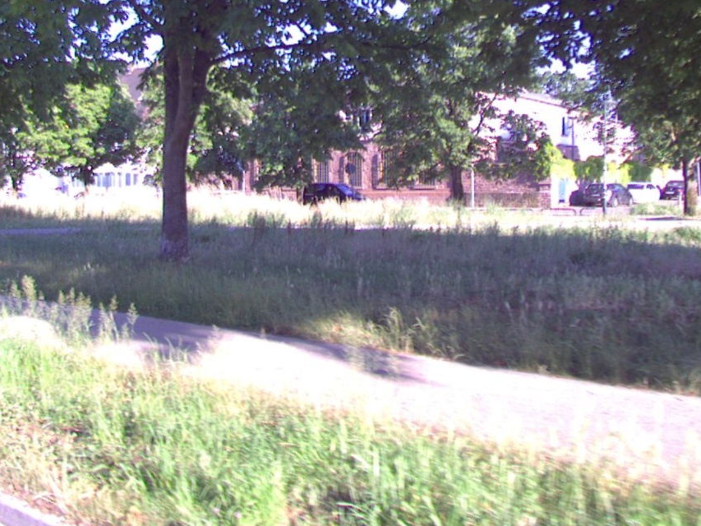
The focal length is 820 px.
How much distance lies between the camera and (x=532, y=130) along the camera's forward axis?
3539 cm

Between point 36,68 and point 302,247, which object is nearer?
point 302,247

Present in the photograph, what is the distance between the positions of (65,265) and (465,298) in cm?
693

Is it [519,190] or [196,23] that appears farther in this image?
[519,190]

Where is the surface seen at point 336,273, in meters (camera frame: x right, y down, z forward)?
(-0.19, 0.12, 10.56)

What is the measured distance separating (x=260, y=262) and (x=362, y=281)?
3134 millimetres

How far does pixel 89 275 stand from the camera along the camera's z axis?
1103cm

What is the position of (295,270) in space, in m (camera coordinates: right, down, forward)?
(-0.73, 0.10, 10.86)

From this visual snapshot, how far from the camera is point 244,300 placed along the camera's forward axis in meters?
8.70

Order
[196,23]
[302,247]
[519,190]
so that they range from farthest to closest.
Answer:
1. [519,190]
2. [302,247]
3. [196,23]

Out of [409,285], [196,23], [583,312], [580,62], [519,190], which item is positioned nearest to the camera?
[583,312]

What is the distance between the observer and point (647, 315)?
7.41 m

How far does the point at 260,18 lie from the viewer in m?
8.82

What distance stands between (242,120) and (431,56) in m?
3.70

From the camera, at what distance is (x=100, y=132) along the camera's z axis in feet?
181

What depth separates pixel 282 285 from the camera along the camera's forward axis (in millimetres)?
9519

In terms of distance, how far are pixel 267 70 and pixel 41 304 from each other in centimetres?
515

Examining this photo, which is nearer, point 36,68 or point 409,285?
point 409,285

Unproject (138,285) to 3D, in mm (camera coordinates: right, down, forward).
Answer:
(-2626, 274, 10077)

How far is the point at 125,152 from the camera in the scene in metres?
51.0

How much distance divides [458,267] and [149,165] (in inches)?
1501

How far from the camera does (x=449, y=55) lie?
1212cm

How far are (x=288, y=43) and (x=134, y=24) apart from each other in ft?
8.39
